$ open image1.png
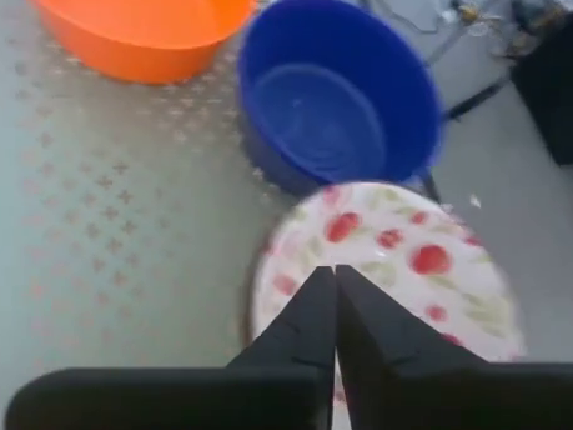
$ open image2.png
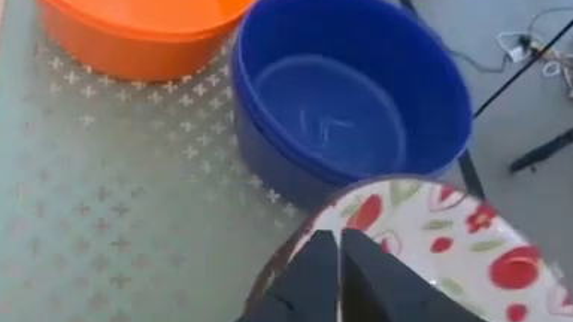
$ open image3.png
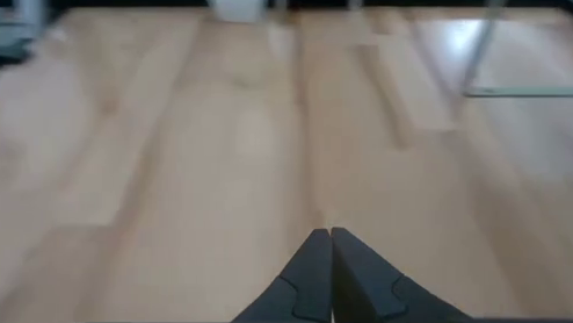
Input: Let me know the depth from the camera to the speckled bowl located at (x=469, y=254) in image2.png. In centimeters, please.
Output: 17.8
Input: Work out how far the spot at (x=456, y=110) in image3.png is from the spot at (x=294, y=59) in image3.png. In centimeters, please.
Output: 18.4
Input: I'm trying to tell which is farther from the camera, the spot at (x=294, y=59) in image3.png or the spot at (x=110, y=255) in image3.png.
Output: spot at (x=294, y=59) in image3.png
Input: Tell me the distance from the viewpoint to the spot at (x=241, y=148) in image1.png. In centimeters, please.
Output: 23.4
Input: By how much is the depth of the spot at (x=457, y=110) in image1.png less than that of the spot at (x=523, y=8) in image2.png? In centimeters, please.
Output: 56.2
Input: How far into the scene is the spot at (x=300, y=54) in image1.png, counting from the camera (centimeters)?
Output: 25.4
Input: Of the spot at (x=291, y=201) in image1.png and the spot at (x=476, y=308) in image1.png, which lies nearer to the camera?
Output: spot at (x=476, y=308) in image1.png
